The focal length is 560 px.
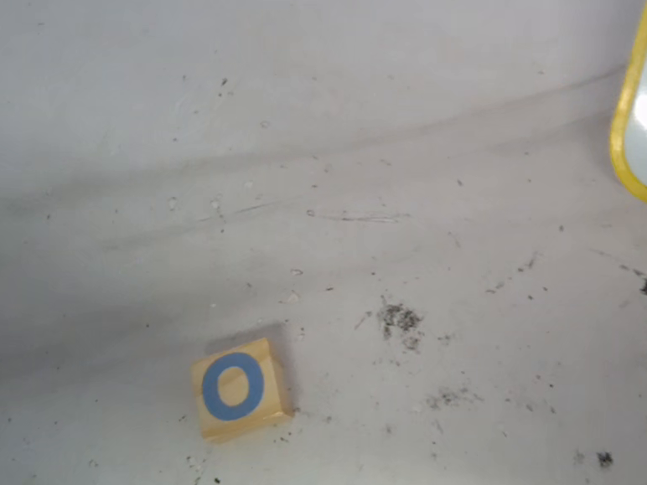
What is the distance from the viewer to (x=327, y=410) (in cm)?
23.0

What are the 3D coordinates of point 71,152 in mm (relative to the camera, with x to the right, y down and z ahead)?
(-106, -35, 307)

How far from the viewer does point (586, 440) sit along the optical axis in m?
0.198

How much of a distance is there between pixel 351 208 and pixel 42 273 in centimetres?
13.1

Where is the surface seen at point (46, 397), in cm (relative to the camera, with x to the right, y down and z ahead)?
(-10.3, 6.0, 26.2)

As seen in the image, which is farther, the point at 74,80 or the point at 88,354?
the point at 74,80

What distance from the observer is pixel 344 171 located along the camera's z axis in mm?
271

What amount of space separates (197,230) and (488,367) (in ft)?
0.456

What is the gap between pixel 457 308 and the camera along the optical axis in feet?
0.764

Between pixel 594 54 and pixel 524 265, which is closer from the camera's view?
pixel 524 265

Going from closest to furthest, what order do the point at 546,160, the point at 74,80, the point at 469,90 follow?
the point at 546,160, the point at 469,90, the point at 74,80

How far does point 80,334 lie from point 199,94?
0.376ft

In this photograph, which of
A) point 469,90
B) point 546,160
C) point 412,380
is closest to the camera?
point 412,380

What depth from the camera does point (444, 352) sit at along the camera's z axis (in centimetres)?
22.7

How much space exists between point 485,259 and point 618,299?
6.0 centimetres

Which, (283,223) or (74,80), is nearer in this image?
(283,223)

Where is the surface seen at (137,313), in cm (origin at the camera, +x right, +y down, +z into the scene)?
(-7.2, 3.0, 26.7)

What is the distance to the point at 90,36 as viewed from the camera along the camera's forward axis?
1.092ft

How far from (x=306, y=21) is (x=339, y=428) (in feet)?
0.622

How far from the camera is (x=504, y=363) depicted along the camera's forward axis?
219mm

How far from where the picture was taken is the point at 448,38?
28.7 cm

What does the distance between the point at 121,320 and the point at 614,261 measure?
21.0 cm

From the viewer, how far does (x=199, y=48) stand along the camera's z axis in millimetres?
316
